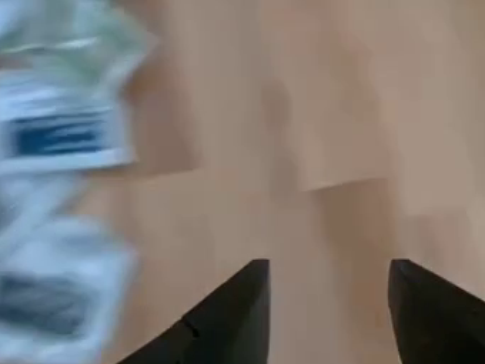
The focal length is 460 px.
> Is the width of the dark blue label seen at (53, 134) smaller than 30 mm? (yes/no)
Yes.
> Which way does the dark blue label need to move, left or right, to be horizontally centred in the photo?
Right.
